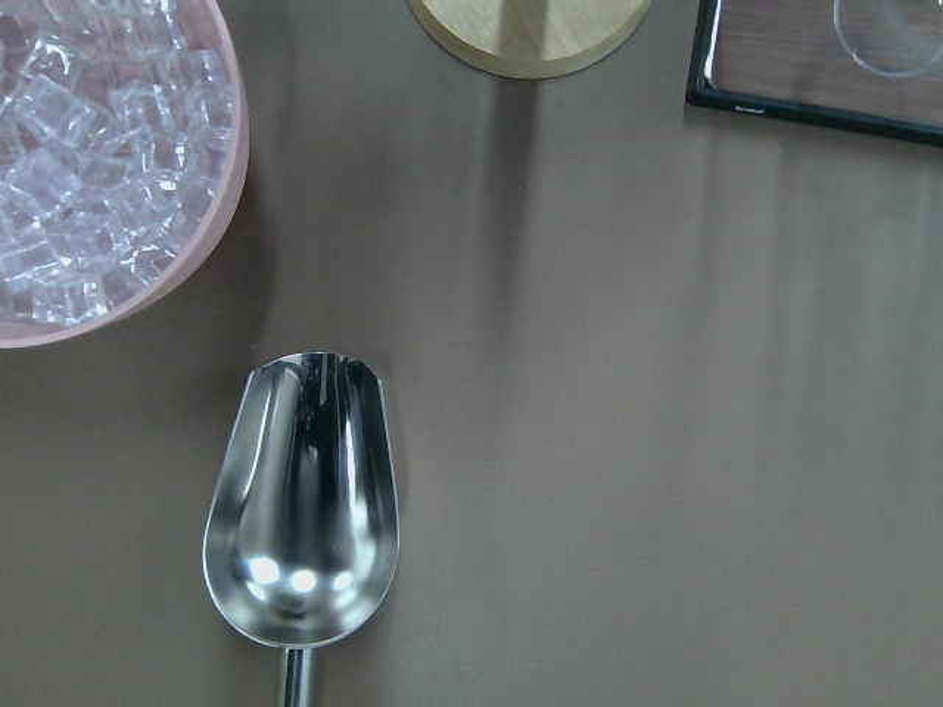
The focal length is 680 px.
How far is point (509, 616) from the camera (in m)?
0.385
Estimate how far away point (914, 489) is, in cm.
39.1
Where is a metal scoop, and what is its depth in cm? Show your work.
Pixel: (302, 526)
Endpoints: (275, 645), (347, 358)
Size in pixels = √((347 − 275)² + (645 − 358)²) = 296 px
True size ≈ 14.9 cm
Depth = focal length × true size ÷ size in pixels = 680 × 14.9 ÷ 296 = 34.2 cm
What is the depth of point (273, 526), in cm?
35.0
